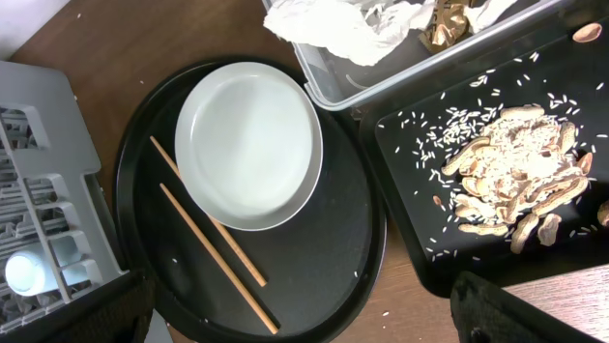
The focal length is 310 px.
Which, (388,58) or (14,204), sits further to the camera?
(14,204)

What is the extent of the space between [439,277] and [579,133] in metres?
0.17

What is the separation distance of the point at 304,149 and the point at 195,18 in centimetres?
21.5

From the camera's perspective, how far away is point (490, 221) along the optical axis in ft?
0.96

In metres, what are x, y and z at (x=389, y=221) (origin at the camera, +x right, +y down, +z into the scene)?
(0.087, 0.052, 0.325)

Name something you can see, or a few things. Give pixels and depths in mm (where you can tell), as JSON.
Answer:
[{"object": "pale grey plate", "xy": [247, 143], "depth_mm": 367}, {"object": "crumpled white napkin", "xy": [343, 21], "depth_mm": 245}, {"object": "clear tub", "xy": [332, 80]}, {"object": "black rectangular tray", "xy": [400, 143], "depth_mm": 314}]

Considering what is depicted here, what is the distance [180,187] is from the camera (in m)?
0.41

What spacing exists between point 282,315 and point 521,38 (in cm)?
37.2

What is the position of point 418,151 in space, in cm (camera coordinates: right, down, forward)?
(11.2, -2.0, 31.0)

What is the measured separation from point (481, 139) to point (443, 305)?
16.9 cm

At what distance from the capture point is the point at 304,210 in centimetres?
35.2

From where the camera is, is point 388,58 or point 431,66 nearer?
point 431,66

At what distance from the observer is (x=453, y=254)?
30.8 cm

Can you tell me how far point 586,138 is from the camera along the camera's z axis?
265 millimetres

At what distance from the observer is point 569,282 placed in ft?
0.92

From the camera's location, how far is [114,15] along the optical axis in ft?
1.39

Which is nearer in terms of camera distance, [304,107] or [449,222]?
[449,222]

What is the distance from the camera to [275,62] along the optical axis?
33.6 cm
